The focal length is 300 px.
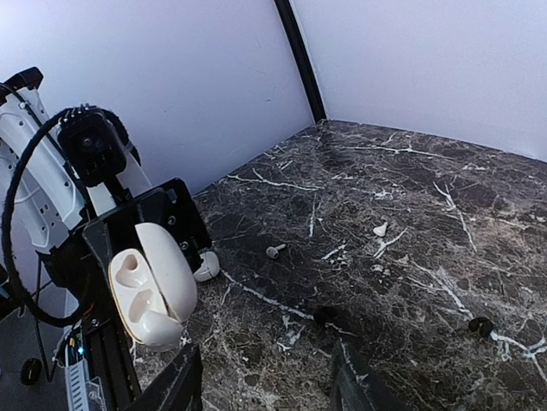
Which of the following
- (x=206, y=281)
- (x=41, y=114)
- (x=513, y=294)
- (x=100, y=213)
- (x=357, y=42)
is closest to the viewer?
(x=100, y=213)

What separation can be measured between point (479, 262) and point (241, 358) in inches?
12.05

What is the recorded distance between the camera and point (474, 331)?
233mm

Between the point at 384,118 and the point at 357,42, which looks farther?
the point at 384,118

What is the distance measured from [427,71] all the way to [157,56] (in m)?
0.616

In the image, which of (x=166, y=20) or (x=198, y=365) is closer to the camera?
(x=198, y=365)

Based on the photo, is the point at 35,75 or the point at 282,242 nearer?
the point at 35,75

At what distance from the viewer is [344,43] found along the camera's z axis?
676mm

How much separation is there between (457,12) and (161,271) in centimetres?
62.2

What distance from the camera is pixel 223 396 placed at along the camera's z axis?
0.883ft

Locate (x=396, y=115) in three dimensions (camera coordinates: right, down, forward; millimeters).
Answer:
(309, -223, 677)

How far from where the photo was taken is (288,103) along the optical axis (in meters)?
0.859

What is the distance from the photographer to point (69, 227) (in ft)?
0.962

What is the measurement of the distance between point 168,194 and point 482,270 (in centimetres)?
34.6

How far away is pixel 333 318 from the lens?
0.315m

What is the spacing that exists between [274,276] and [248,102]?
1.783ft

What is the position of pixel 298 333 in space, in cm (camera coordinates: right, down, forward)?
(2.8, 14.4, 31.4)

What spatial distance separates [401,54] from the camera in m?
0.564

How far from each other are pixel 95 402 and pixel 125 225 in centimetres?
28.9

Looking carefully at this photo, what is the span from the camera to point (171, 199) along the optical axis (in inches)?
8.56

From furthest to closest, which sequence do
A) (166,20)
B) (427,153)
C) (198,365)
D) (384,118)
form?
1. (384,118)
2. (166,20)
3. (427,153)
4. (198,365)

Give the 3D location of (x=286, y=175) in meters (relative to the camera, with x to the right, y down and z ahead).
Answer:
(0.029, -0.064, 0.633)

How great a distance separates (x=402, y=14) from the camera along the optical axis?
49.9 cm
